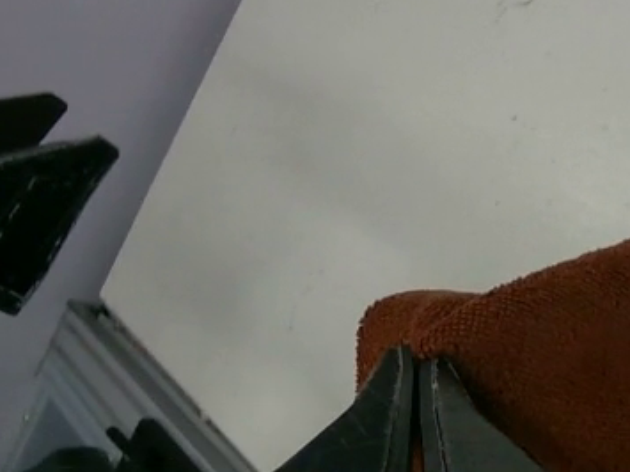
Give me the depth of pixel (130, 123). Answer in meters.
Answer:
0.766 meters
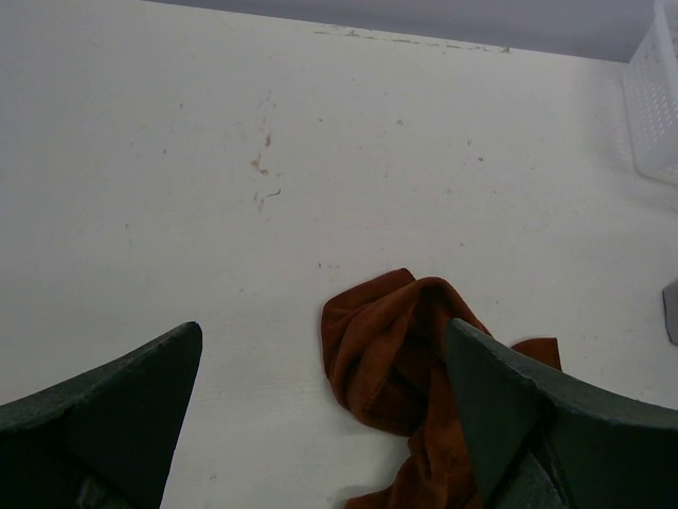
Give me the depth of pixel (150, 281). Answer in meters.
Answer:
0.367 meters
